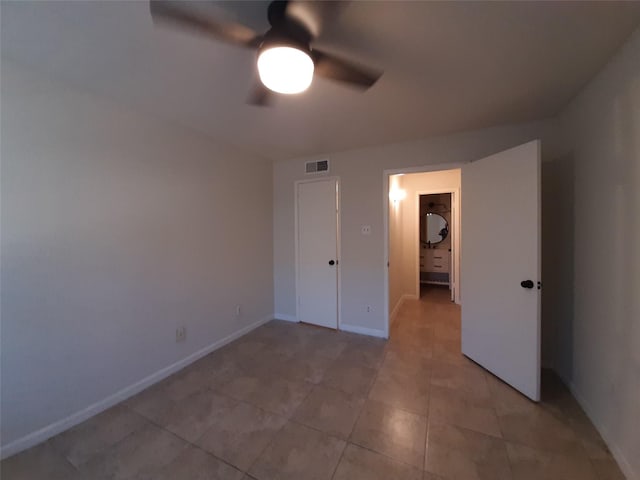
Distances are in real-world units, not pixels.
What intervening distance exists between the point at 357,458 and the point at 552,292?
7.20 ft

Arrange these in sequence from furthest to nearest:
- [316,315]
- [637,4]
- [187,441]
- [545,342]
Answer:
[316,315]
[545,342]
[187,441]
[637,4]

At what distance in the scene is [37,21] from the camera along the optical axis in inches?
46.6

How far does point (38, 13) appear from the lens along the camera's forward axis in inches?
44.9

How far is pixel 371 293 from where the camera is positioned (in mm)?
3055

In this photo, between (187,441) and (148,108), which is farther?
(148,108)

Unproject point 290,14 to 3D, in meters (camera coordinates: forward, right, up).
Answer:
(1.07, -0.13, 0.98)

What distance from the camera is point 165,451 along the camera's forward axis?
58.9 inches

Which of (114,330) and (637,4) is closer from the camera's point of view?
(637,4)

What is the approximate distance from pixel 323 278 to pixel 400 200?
212 cm

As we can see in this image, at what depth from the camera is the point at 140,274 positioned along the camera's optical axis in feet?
6.75

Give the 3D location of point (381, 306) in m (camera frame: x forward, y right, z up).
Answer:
(3.00, 0.75, -0.81)

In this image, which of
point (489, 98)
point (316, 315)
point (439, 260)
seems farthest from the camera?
point (439, 260)

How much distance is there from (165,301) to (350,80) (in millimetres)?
2331

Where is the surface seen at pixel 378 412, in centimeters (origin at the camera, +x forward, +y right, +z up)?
(178, 42, -125)

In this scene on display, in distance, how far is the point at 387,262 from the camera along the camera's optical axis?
2.96m

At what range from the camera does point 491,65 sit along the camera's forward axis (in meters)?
1.50

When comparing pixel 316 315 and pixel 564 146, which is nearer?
pixel 564 146

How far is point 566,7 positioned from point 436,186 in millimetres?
3426

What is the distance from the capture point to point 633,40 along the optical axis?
129 centimetres

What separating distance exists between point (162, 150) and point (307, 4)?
5.91 feet

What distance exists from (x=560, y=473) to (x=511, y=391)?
71cm

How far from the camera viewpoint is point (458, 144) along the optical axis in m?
2.58
